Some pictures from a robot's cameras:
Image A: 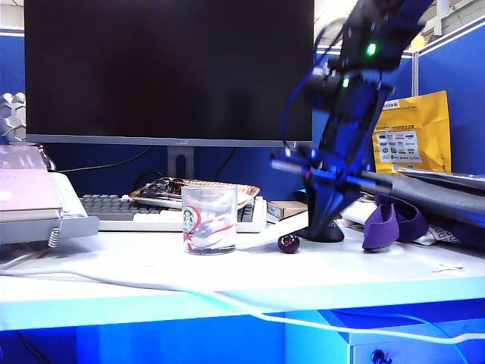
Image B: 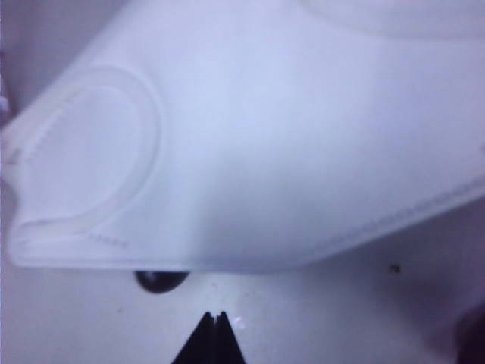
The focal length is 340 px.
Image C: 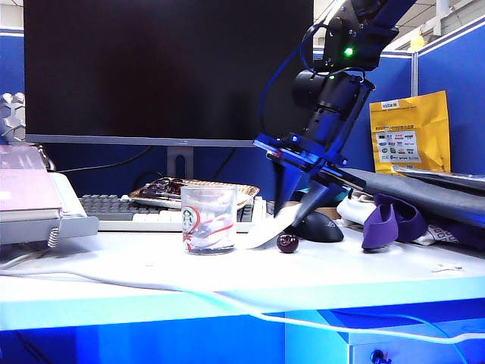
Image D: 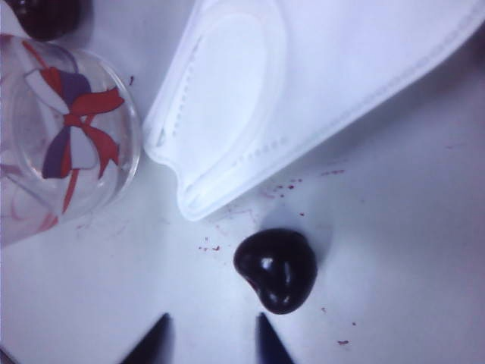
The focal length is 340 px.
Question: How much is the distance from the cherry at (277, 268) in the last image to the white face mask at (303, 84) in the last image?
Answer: Measured point to point, the cherry at (277, 268) in the last image and the white face mask at (303, 84) in the last image are 61 mm apart.

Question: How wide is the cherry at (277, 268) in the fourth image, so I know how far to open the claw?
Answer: The real-world width of the cherry at (277, 268) in the fourth image is close to 25 mm.

